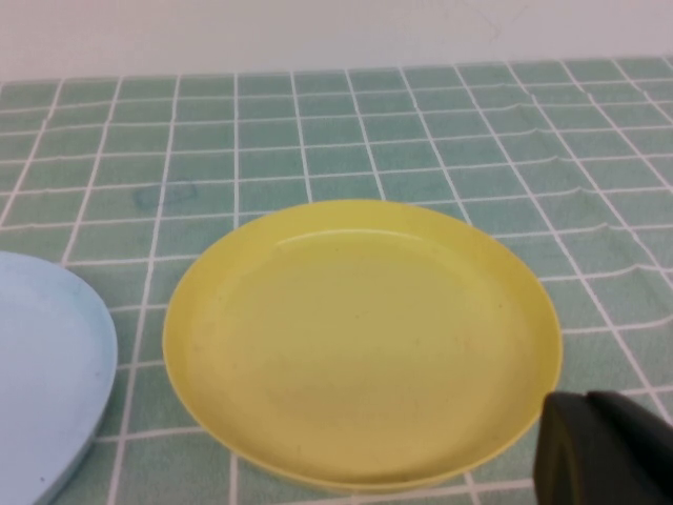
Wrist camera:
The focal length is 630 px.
The yellow plate near (359,337) is less than 79 cm from camera, true? Reply YES or NO.
YES.
Point (668,370) is less than 20 cm from camera, true? Reply YES or NO.
NO.
The blue plate near (48,368) is less than 76 cm from camera, true? Reply YES or NO.
YES.
Point (425,467) is less than 35 cm from camera, true? Reply YES or NO.
YES.
Point (669,164) is less than 20 cm from camera, true? Reply YES or NO.
NO.
